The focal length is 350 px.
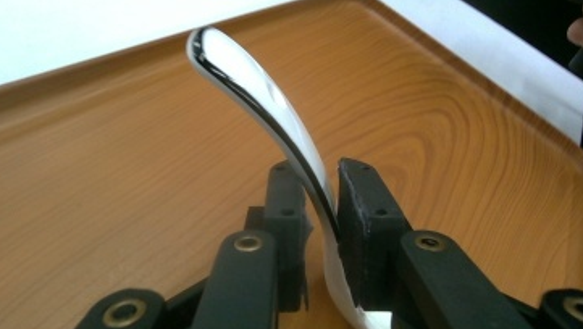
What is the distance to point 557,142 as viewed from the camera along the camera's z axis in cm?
29.4

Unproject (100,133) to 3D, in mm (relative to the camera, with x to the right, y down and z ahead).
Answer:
(-84, -14, 153)

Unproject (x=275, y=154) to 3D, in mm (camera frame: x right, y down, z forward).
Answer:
(-8, -5, 183)

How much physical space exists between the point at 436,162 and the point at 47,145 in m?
0.212

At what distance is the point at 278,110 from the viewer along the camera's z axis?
0.073 meters

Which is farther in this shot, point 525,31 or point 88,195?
point 525,31

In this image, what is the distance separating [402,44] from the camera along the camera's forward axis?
316mm

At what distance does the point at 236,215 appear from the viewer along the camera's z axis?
15.3cm

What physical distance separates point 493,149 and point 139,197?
0.246 meters

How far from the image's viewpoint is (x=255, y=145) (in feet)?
0.593

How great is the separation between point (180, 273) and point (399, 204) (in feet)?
0.395

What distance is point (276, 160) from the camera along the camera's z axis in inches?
7.09

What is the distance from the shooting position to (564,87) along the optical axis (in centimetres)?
40.9

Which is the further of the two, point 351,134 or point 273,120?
point 351,134

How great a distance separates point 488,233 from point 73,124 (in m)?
0.224

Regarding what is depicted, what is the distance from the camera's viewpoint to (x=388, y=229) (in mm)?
66

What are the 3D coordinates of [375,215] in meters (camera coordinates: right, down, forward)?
(0.016, 0.010, 0.066)

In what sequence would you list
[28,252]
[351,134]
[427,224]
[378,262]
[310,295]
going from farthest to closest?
[351,134]
[427,224]
[310,295]
[28,252]
[378,262]

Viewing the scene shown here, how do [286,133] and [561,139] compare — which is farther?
[561,139]

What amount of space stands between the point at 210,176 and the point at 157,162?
0.079 feet

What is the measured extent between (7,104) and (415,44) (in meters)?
0.305

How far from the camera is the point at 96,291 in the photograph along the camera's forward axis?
11.6cm

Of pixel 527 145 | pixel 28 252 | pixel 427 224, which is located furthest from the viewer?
pixel 527 145
